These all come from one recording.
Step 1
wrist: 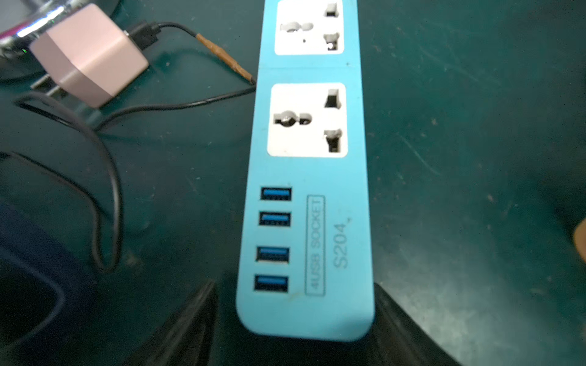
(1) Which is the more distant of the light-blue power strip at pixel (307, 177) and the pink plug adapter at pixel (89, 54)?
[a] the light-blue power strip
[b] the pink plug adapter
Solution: b
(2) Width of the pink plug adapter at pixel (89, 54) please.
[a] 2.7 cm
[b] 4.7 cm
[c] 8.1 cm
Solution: b
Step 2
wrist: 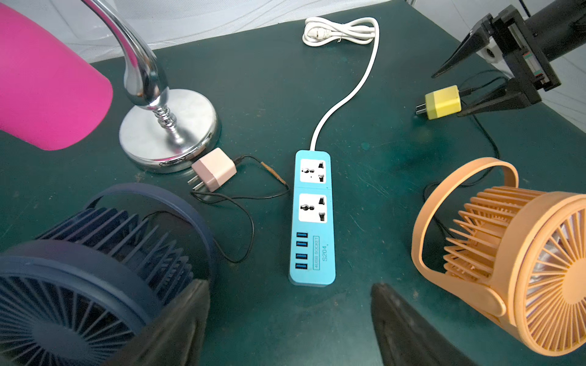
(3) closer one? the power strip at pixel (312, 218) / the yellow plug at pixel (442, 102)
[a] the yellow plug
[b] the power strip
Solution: b
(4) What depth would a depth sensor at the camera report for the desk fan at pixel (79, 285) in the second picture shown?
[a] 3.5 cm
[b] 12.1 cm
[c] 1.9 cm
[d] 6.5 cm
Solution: b
